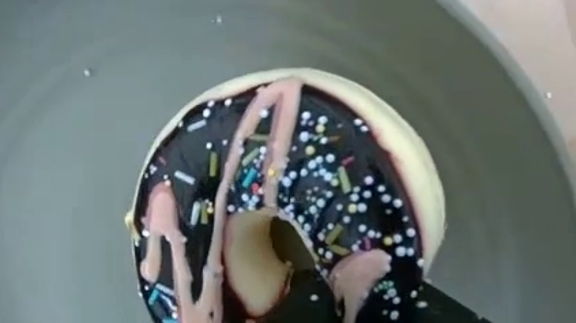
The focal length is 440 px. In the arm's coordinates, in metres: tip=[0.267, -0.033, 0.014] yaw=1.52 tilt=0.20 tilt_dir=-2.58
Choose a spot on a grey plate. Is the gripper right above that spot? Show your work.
Grey plate: pixel (14, 139)
Spot straight below the gripper: (356, 278)
Error right in the picture ≈ -0.102 m
Error up in the picture ≈ 0.032 m
Picture right, in the arm's axes = (cos(yaw), sin(yaw)) = (cos(1.52), sin(1.52)) = (0.051, 0.999)
Picture up, in the arm's axes = (-sin(yaw), cos(yaw)) = (-0.999, 0.051)
Move = error right · picture right + error up · picture up = -0.102 · (0.051, 0.999) + 0.032 · (-0.999, 0.051) = (-0.037, -0.100) m
Target = tip + move = (0.267, -0.033) + (-0.037, -0.100) = (0.230, -0.133) m
Length of the move = √((-0.037)² + (-0.100)²) = 0.107 m
Lined up (within 0.02 m)? 0.107 ≥ 0.02, so no
